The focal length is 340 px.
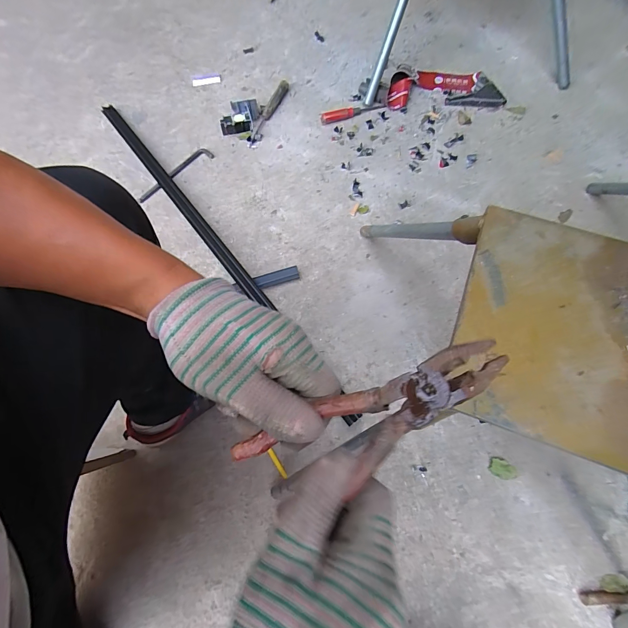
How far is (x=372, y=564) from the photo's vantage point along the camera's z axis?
0.166 meters

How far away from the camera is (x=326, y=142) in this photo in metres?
0.902

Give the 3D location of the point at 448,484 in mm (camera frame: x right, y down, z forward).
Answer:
(248, 315, 625)

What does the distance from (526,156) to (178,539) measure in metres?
1.159

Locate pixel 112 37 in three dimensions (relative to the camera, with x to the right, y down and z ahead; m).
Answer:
(-0.643, -0.881, 1.083)

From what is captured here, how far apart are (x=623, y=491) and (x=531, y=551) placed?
203 millimetres

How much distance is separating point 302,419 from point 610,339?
0.981 feet

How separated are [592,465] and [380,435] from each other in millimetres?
672

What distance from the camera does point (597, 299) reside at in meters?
0.323

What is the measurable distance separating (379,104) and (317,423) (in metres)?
0.970

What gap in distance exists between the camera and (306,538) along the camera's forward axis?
0.571 ft

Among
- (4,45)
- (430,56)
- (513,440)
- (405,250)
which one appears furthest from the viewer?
(4,45)

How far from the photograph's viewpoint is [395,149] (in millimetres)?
880

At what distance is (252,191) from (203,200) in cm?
12.5

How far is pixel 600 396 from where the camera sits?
11.49 inches

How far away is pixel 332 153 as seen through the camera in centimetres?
88.8

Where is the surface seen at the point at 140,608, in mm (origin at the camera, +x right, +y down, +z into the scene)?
(-297, 505, 583)

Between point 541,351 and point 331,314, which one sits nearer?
point 541,351

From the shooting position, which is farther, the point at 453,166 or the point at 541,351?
the point at 453,166

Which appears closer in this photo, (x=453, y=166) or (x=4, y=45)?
(x=453, y=166)

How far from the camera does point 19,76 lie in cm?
106.3

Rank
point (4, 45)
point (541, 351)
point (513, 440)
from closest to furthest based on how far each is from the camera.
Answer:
point (541, 351) → point (513, 440) → point (4, 45)

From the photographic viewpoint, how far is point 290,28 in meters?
1.028
